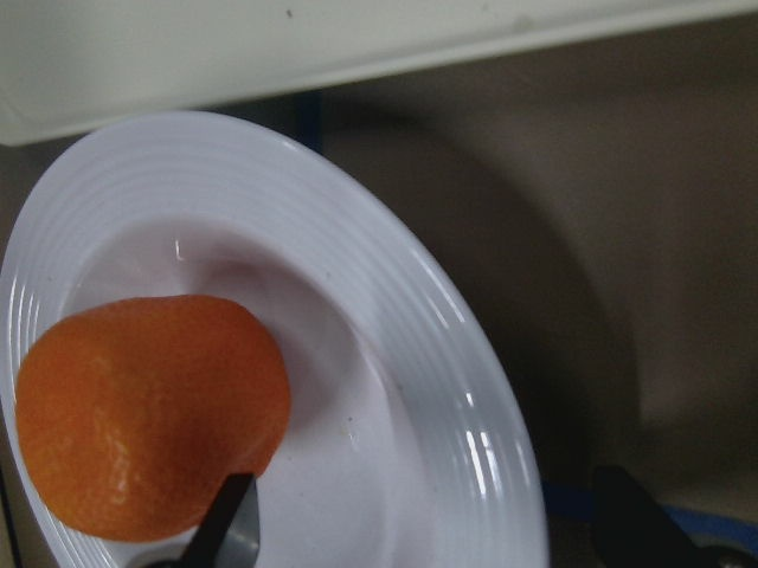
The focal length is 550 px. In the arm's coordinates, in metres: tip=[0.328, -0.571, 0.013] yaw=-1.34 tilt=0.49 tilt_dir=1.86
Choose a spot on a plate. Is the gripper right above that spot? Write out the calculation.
Plate: at (400, 466)
Where the gripper would land: (421, 482)
Gap right in the picture ≈ -0.008 m
Gap up in the picture ≈ 0.001 m
Picture right, in the arm's axes = (cos(yaw), sin(yaw)) = (cos(-1.34), sin(-1.34)) = (0.229, -0.973)
Picture up, in the arm's axes = (-sin(yaw), cos(yaw)) = (0.973, 0.229)
Move = gap right × picture right + gap up × picture up = -0.008 × (0.229, -0.973) + 0.001 × (0.973, 0.229) = (-0.001, 0.008) m
Goal = tip + move = (0.328, -0.571) + (-0.001, 0.008) = (0.327, -0.563) m
Length of the move = √((-0.001)² + 0.008²) = 0.008 m
Lined up (within 0.02 m)? 0.008 < 0.02, so yes
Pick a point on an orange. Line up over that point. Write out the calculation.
Orange: at (151, 399)
Where the gripper would land: (421, 482)
Gap right in the picture ≈ -0.051 m
Gap up in the picture ≈ 0.033 m
Picture right, in the arm's axes = (cos(yaw), sin(yaw)) = (cos(-1.34), sin(-1.34)) = (0.229, -0.973)
Picture up, in the arm's axes = (-sin(yaw), cos(yaw)) = (0.973, 0.229)
Move = gap right × picture right + gap up × picture up = -0.051 × (0.229, -0.973) + 0.033 × (0.973, 0.229) = (0.020, 0.057) m
Goal = tip + move = (0.328, -0.571) + (0.020, 0.057) = (0.348, -0.514) m
Length of the move = √(0.020² + 0.057²) = 0.060 m
Lined up already (within 0.02 m)? 0.060 ≥ 0.02, so no
